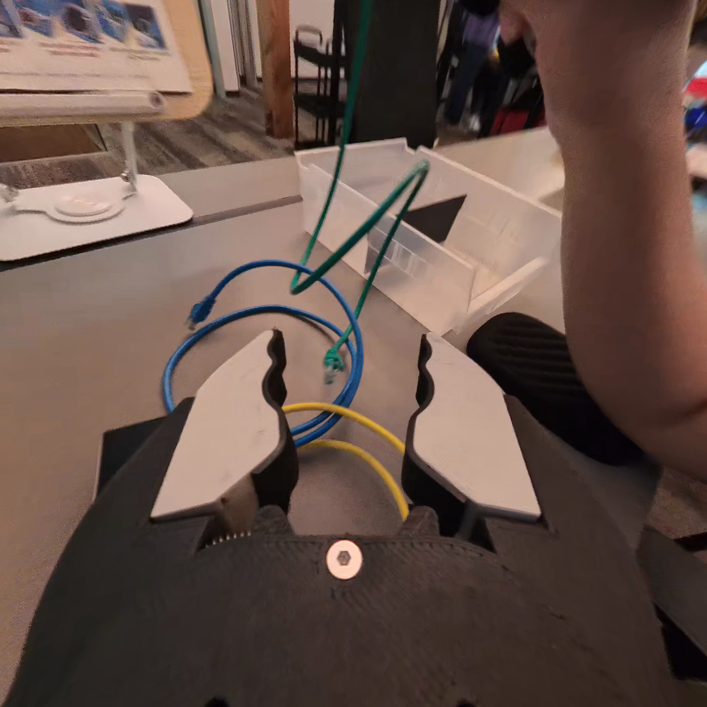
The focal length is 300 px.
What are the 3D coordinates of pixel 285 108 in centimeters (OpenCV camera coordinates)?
(-58.8, -212.8, 257.9)

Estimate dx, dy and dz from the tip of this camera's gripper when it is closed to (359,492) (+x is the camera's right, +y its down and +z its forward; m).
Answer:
(0.005, 0.115, 0.083)

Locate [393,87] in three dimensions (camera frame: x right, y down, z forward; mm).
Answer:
(118, -790, 879)

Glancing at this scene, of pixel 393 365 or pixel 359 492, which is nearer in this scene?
pixel 359 492

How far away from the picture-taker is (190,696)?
3.7 centimetres

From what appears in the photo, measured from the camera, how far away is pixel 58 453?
8.46 inches

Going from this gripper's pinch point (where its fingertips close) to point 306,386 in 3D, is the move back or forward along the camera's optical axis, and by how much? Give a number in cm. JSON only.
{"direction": "forward", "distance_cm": 13.5}

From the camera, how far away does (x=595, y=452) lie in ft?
0.880

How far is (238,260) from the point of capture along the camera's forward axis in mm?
384

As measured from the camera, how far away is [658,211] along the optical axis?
0.540ft

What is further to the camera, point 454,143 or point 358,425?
point 454,143

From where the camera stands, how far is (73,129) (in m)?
1.887

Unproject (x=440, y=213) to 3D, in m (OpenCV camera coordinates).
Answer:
(0.124, -0.199, 0.422)

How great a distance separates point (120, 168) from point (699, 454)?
9.276 ft

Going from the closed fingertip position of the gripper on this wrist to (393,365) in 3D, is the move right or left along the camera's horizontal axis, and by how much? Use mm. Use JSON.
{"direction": "right", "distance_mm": 42}

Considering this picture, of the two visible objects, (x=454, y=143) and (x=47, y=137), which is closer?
(x=47, y=137)

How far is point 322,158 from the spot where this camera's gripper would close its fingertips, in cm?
36.1

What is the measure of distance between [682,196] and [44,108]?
48.3 centimetres

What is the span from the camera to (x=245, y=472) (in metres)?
0.068

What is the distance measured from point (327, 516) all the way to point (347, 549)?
0.182m

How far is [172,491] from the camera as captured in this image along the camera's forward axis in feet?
0.211

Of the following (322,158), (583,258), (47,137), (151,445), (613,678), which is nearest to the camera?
(613,678)

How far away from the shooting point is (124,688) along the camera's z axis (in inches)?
1.50

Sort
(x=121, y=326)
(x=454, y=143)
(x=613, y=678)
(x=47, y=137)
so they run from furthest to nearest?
(x=454, y=143) → (x=47, y=137) → (x=121, y=326) → (x=613, y=678)

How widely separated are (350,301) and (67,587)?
33.2cm

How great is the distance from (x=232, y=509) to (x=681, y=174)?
253 mm

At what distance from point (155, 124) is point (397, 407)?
349.2cm
